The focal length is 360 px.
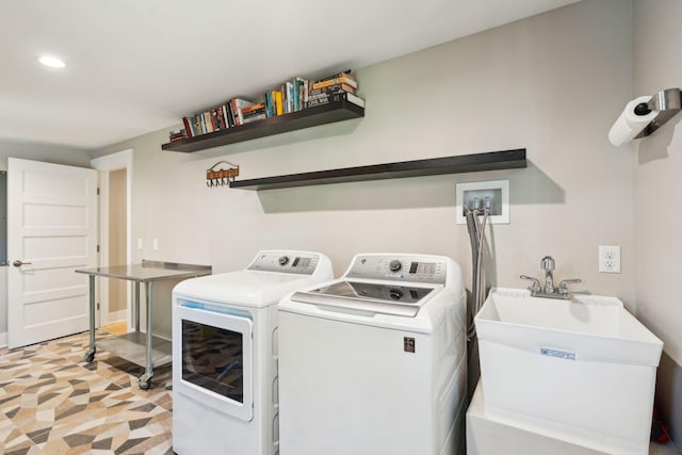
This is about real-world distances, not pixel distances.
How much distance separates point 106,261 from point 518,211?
4.79m

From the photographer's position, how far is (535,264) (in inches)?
68.8

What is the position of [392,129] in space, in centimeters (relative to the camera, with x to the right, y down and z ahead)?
(31, -59, 215)

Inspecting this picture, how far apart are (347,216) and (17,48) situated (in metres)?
2.08

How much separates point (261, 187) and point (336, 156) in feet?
2.07

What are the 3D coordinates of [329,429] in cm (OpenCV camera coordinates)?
(-4, 78, 139)

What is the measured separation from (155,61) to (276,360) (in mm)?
1885

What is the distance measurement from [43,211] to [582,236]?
195 inches

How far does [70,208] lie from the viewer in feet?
13.7

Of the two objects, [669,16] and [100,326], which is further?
[100,326]

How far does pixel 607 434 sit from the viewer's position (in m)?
1.11

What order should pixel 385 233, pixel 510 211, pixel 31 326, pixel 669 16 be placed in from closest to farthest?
pixel 669 16 < pixel 510 211 < pixel 385 233 < pixel 31 326

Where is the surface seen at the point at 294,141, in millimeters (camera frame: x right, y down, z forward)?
(-333, -620, 2566)

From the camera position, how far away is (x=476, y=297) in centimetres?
178

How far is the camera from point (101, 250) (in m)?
4.50

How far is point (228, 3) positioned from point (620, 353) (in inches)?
79.1

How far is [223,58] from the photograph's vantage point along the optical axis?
2133 mm

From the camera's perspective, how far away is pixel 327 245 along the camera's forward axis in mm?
2418

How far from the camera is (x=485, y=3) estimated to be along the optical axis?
5.40 feet

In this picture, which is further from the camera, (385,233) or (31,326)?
(31,326)

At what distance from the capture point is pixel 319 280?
2064mm

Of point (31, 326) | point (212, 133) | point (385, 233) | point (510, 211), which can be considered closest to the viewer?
point (510, 211)

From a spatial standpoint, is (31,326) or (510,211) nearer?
(510,211)
